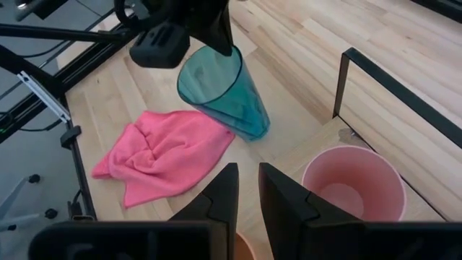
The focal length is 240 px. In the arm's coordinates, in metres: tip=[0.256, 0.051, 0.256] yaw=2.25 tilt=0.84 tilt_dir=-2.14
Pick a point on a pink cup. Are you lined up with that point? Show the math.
Pink cup: at (352, 183)
Where the gripper would land if lowered straight down: (298, 218)
Offset right in the image ≈ 0.072 m
Offset up in the image ≈ 0.033 m
Image right, in the arm's axes = (cos(yaw), sin(yaw)) = (cos(2.25), sin(2.25)) = (-0.628, 0.778)
Image up, in the arm's axes = (-sin(yaw), cos(yaw)) = (-0.778, -0.628)
Move = offset right * image right + offset up * image up = 0.072 * (-0.628, 0.778) + 0.033 * (-0.778, -0.628) = (-0.071, 0.035) m
Target = tip + move = (0.256, 0.051) + (-0.071, 0.035) = (0.185, 0.086) m
Distance to move = sqrt((-0.071)^2 + 0.035^2) = 0.079 m
Lined up (within 0.02 m)? 0.079 >= 0.02, so no
